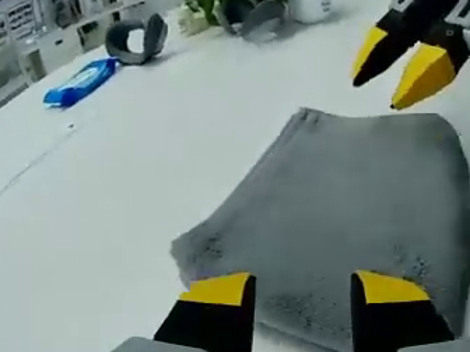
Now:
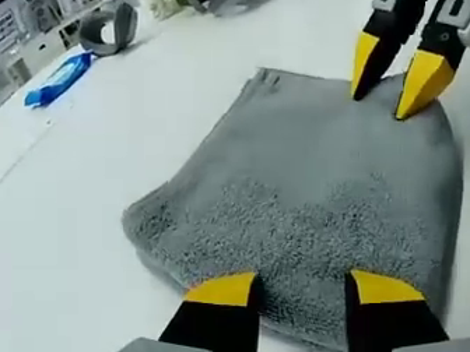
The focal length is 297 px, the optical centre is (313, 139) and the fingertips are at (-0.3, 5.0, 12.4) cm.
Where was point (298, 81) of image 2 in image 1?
[336, 121]
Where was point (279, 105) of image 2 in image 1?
[319, 142]
